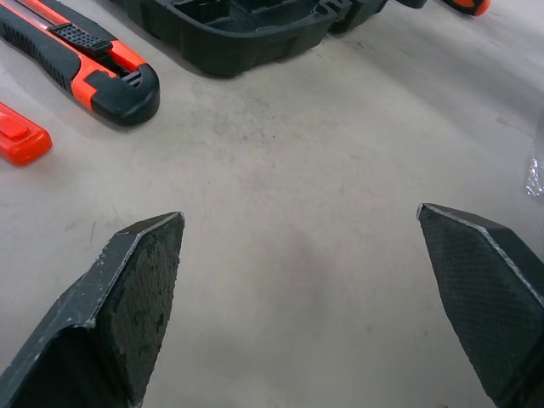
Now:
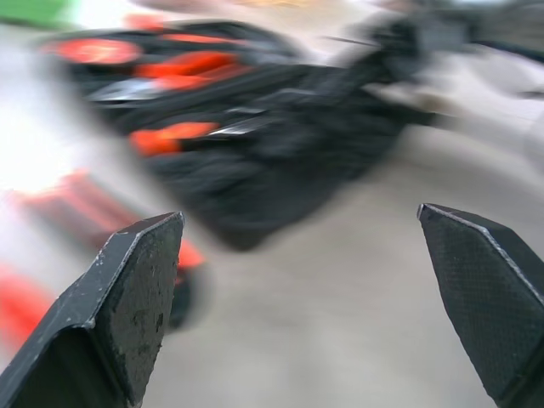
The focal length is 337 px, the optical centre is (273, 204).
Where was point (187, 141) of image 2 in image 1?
out of view
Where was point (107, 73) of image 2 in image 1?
out of view
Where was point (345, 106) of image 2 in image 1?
out of view
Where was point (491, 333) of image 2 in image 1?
on the gripper
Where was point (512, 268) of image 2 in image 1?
on the gripper
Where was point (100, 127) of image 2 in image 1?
out of view
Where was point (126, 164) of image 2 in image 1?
out of view
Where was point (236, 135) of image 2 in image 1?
out of view
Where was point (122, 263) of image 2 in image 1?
on the gripper
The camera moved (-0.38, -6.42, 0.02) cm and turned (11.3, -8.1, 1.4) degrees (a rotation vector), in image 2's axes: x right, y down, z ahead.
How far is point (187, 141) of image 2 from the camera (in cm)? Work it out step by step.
Match in image 1: out of view, so can't triangulate
Estimated depth ≈ 23.2 cm
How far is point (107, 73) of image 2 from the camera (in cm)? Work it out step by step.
Match in image 1: out of view, so can't triangulate
Estimated depth ≈ 27.7 cm
